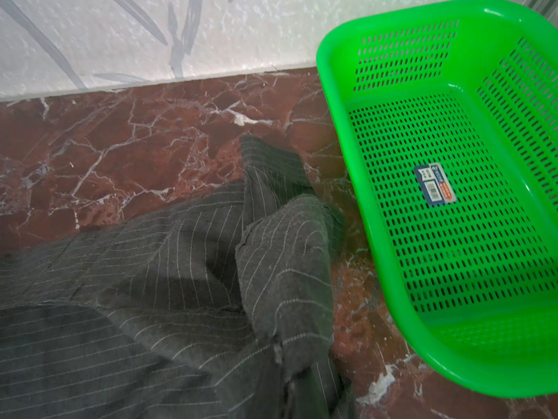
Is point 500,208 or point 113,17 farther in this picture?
point 113,17

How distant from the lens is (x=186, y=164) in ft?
1.19

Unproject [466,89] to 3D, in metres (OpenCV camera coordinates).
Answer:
(0.281, -0.168, 0.348)

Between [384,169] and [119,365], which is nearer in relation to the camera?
[119,365]

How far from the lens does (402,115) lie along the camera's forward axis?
352 mm

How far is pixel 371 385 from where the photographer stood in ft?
0.76

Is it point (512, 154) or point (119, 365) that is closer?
point (119, 365)

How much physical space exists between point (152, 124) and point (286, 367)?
1.425ft

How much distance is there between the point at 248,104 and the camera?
15.70 inches

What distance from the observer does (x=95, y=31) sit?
0.41 m

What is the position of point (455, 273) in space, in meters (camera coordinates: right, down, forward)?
(0.197, 0.067, 0.258)

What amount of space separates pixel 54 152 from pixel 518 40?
2.250 ft

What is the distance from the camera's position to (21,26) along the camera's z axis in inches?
15.54

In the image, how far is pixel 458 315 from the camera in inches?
9.54

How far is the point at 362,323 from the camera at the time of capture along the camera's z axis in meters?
0.25

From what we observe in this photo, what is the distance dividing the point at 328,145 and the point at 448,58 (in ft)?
0.68

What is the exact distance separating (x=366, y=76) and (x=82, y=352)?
1.582 ft
